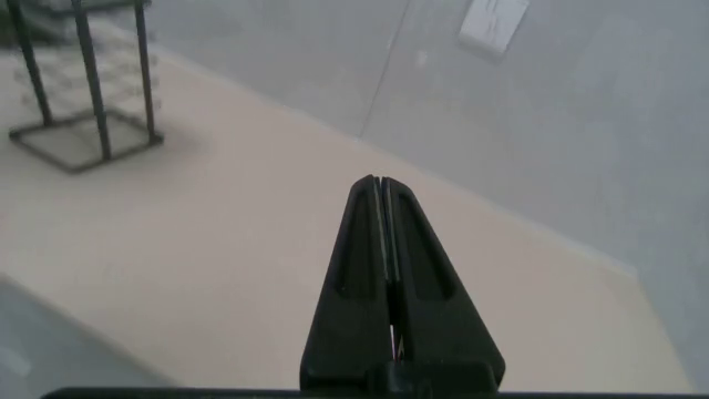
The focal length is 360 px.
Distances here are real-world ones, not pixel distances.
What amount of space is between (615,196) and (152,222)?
776mm

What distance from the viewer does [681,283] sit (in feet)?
2.363

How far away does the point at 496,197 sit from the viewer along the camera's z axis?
0.752 meters

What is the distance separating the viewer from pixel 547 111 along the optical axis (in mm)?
654

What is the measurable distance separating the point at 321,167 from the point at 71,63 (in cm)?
49.0

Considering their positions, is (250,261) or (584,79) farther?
(584,79)

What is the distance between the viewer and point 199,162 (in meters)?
0.519

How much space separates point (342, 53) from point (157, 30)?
48.3 cm

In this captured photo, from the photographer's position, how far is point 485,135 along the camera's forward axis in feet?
2.347

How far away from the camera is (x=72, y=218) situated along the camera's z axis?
39.3 cm

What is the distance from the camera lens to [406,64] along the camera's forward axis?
703mm

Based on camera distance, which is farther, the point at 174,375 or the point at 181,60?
the point at 181,60

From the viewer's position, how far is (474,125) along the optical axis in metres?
0.712

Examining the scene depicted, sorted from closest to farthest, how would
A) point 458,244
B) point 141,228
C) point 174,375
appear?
point 174,375
point 141,228
point 458,244

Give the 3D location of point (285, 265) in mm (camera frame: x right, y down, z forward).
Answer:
(-81, 78, 421)

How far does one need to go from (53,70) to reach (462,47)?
70.5cm

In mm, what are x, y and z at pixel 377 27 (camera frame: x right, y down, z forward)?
(42, -324, 688)

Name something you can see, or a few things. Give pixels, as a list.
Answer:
- rack [82,77]
